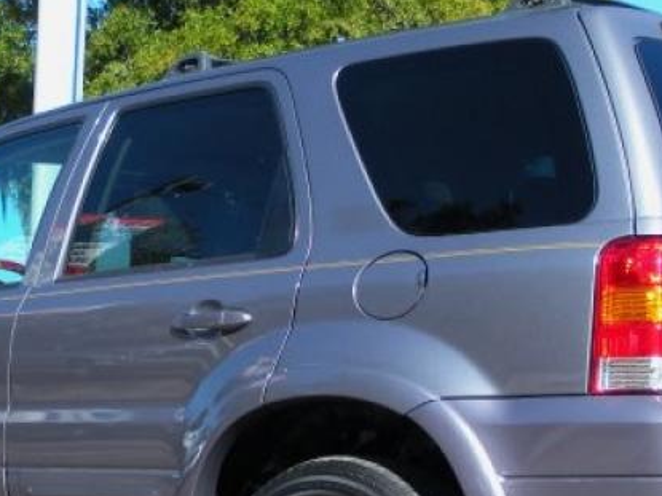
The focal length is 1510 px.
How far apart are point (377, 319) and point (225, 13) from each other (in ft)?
48.2

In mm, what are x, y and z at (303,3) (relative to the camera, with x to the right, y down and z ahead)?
(-329, -2944, 18234)

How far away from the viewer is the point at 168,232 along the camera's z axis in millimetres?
4394

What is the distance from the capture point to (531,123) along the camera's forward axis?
374cm

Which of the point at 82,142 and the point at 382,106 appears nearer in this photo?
the point at 382,106

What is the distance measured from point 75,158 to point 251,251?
91 cm

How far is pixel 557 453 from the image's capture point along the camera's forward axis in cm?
336

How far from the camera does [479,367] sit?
351 cm

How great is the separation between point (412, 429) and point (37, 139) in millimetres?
1918

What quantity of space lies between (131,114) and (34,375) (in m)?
0.88

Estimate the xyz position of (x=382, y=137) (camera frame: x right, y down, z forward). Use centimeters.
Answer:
(13, -29, 401)

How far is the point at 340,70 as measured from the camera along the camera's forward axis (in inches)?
165

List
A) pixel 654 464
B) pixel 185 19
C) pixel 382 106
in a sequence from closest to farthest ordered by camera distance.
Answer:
1. pixel 654 464
2. pixel 382 106
3. pixel 185 19

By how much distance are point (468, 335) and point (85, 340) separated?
1.31 meters

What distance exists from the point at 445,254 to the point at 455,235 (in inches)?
2.3

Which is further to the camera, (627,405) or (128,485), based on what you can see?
(128,485)

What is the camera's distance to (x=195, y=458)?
13.1 ft

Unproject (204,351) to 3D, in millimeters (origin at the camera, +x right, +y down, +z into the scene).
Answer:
(-338, 278, 4046)

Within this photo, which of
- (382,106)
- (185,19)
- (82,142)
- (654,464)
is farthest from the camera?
(185,19)

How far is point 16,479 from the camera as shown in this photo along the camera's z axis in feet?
14.6

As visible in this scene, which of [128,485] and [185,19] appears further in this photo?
[185,19]

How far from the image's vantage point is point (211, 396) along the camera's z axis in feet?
13.0

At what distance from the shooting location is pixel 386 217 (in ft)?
12.6
